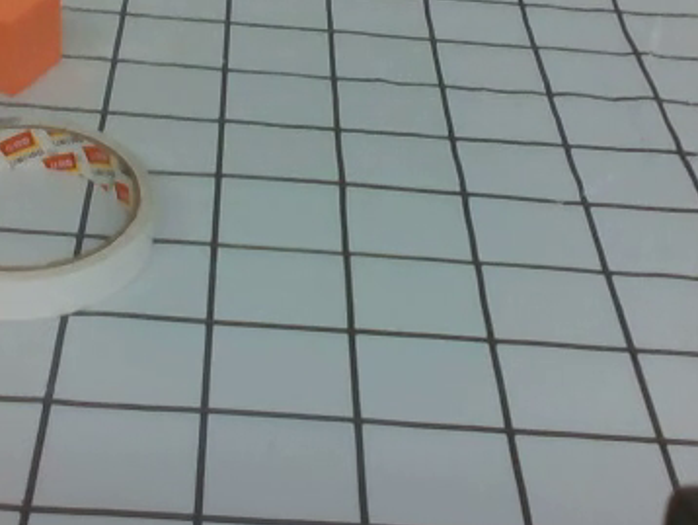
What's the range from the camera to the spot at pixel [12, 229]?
Around 435 mm.
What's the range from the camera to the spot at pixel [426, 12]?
Around 600 mm.
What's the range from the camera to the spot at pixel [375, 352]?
Around 415 mm.
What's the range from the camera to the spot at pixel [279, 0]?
Around 588 mm.
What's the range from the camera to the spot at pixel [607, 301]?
Around 454 mm.
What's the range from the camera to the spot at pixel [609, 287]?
Around 461 mm.
